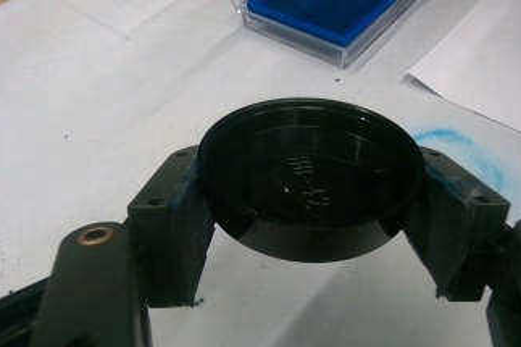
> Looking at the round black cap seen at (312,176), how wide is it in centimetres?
approximately 5.8 centimeters
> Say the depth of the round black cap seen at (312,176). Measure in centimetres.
approximately 11.4 centimeters
